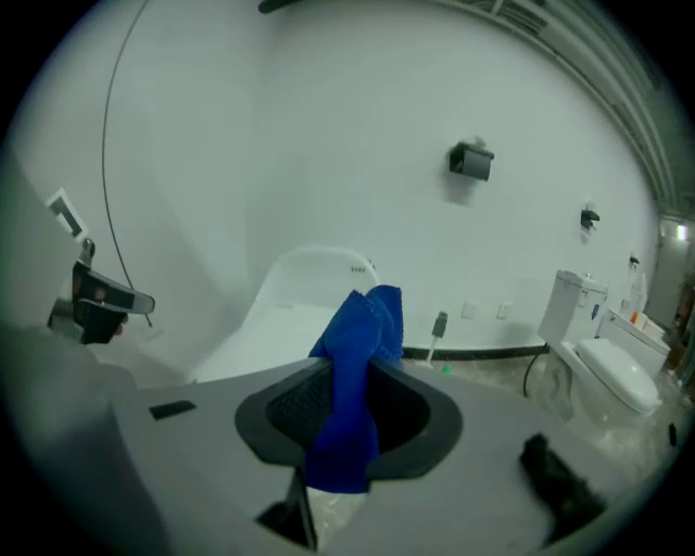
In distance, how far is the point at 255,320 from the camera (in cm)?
40.1

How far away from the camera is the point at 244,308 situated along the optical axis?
89.3 centimetres

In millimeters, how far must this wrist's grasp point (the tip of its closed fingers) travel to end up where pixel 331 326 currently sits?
19

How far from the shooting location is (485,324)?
0.791 meters

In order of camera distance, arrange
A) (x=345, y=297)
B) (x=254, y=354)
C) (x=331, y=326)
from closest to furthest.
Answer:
(x=331, y=326), (x=254, y=354), (x=345, y=297)

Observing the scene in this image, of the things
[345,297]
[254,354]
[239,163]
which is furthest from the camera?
[239,163]

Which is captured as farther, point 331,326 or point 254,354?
point 254,354

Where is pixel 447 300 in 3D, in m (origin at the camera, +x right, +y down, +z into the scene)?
(0.516, 0.136, 0.789)

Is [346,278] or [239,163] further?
[239,163]

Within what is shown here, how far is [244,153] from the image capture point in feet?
2.209

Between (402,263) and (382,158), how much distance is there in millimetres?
504

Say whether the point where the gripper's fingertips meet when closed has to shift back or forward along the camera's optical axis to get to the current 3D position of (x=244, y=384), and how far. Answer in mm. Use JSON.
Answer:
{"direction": "back", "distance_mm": 52}

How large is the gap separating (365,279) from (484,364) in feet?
3.433

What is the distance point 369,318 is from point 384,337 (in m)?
0.019

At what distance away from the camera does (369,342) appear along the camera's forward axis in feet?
0.333

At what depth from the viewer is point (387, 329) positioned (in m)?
0.113

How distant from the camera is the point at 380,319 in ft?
0.367

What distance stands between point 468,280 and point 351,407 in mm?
901

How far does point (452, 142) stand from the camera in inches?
22.53

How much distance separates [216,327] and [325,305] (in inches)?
25.96

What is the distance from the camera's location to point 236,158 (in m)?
0.633

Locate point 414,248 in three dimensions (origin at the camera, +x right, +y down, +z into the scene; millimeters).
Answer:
(303, -126, 744)

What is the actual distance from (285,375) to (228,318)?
3.193ft

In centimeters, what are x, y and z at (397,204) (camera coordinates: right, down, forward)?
(21.7, -32.0, 70.0)

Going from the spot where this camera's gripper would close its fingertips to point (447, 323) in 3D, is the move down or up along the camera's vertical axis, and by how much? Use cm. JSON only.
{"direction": "down", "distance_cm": 22.0}

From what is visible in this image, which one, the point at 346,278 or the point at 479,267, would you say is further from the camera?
the point at 479,267

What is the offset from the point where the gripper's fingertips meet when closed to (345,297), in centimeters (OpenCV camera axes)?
(-0.8, 2.0, 42.0)
